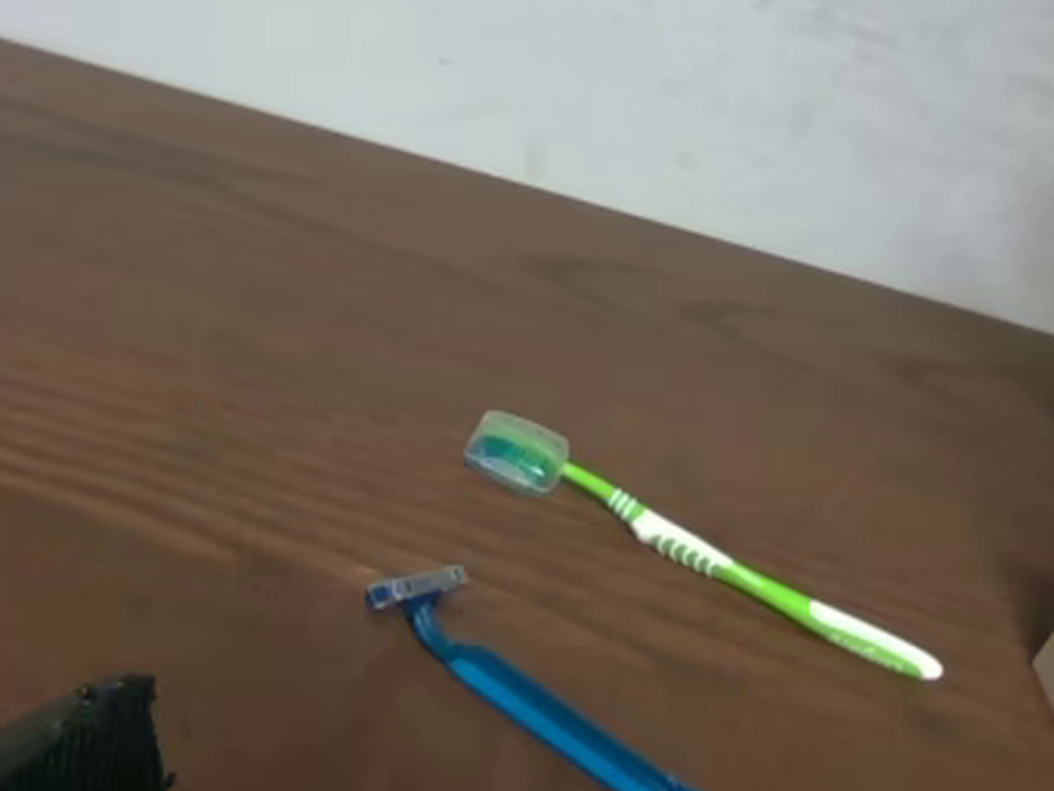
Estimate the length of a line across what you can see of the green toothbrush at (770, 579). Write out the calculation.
Real span ≈ 18.4 cm
Opposite edges: (478, 433), (942, 665)
Span in pixels = √((942 − 478)² + (665 − 433)²) = 519 px
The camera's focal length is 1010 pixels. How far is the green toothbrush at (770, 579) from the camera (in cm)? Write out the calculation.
Depth = focal length × real span / span in pixels = 1010 × 18.4 / 519 = 35.8 cm
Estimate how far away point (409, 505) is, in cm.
35.3
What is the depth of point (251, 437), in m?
0.361
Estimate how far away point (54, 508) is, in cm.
31.0
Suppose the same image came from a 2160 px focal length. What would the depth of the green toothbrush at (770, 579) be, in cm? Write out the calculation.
Depth = focal length × real span / span in pixels = 2160 × 18.4 / 519 = 76.6 cm
